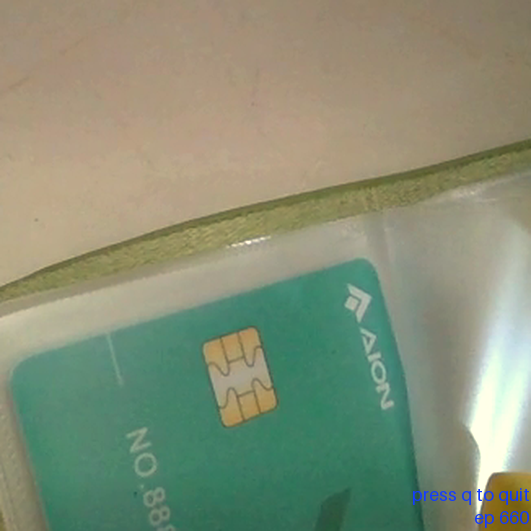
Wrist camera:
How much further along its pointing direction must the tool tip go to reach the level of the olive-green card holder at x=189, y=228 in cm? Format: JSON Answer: {"estimate_cm": 2.5}
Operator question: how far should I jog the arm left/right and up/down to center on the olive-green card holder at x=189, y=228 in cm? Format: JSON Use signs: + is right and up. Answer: {"right_cm": -0.7, "up_cm": 3.4}
